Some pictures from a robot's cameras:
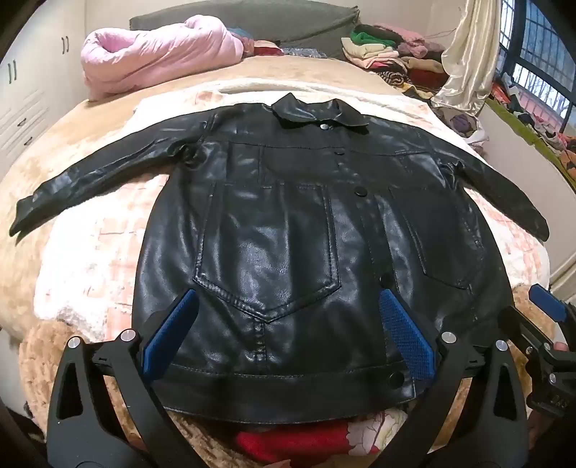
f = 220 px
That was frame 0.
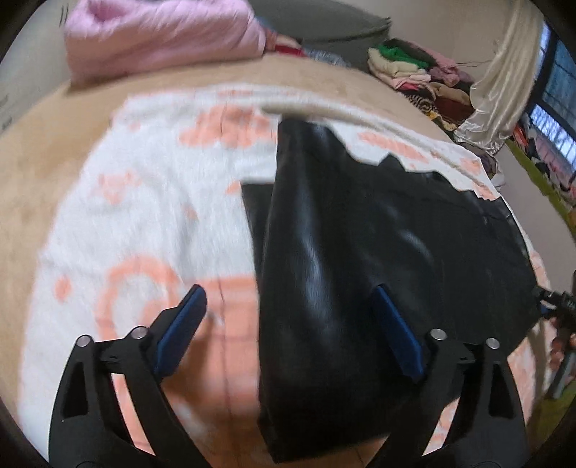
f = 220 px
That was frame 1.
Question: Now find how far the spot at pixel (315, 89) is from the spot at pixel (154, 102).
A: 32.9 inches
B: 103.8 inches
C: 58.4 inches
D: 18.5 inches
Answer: D

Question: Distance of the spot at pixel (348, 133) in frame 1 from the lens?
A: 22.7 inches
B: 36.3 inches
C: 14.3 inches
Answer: C

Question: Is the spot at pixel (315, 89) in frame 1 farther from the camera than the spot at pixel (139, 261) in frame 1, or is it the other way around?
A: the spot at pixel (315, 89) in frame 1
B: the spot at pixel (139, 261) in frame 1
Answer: A

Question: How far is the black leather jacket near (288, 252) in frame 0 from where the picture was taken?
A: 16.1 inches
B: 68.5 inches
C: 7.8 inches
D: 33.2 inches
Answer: C

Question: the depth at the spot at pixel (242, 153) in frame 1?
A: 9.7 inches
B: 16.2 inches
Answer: A

